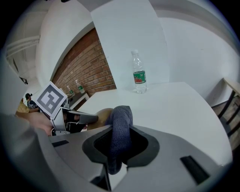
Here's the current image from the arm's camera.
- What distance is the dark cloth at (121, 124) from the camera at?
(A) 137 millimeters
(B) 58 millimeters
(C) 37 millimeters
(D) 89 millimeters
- (D) 89 millimeters
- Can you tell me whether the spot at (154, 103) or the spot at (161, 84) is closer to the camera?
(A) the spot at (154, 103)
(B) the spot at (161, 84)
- (A) the spot at (154, 103)
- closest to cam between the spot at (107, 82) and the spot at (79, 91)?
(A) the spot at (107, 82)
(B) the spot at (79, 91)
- (A) the spot at (107, 82)
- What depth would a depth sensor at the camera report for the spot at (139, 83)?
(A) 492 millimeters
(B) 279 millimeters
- (B) 279 millimeters
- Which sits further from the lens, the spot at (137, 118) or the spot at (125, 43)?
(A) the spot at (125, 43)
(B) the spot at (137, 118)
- (A) the spot at (125, 43)
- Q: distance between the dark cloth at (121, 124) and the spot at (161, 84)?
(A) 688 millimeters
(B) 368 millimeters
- (B) 368 millimeters
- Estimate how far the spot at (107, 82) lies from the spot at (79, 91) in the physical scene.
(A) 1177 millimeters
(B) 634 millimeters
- (B) 634 millimeters
